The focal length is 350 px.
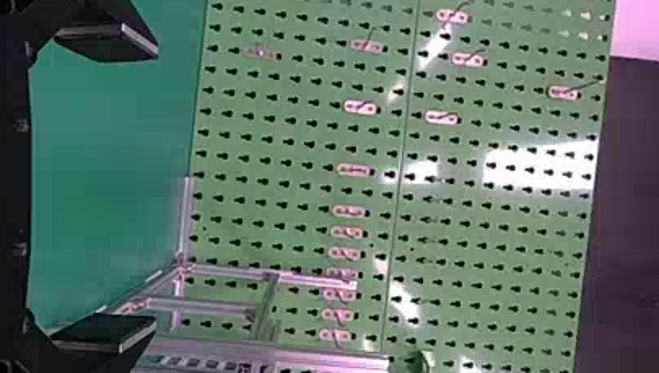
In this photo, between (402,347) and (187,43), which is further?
(402,347)

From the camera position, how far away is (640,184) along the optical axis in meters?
0.97

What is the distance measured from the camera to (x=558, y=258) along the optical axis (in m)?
0.89

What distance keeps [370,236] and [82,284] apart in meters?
0.58

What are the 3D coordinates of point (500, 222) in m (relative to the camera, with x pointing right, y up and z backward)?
(0.425, -0.089, -0.875)

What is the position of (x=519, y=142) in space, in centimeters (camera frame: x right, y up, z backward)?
(47.3, 10.9, -87.4)

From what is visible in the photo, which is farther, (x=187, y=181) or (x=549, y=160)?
(x=549, y=160)

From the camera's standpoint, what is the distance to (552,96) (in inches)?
34.55

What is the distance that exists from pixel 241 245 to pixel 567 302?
82.7cm

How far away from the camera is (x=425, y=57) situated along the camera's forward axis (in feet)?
2.83

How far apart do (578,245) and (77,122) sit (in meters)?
1.07

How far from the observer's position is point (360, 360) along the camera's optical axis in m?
0.42

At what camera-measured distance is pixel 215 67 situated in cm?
82.4

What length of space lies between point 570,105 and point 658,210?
0.42 m

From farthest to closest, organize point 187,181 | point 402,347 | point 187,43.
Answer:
1. point 402,347
2. point 187,181
3. point 187,43

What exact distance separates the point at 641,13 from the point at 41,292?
1408 millimetres

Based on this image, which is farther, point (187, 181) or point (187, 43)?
point (187, 181)

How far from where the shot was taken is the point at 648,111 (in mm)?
962

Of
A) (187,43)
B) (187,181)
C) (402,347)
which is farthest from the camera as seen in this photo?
(402,347)

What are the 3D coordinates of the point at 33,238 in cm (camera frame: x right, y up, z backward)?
(-31.9, -5.6, -37.0)

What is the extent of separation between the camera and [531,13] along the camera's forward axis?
0.88m

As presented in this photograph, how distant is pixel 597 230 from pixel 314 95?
852 millimetres

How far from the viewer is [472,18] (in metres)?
0.86
